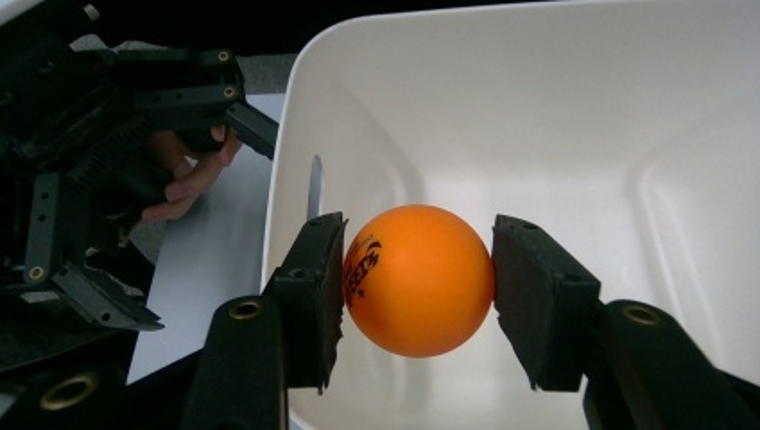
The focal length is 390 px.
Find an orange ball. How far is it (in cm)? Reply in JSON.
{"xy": [418, 267], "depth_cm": 8.3}
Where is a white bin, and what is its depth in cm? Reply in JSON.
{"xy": [560, 115], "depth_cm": 24.6}
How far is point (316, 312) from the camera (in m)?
0.072
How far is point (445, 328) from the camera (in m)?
0.085
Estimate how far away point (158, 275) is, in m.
0.299
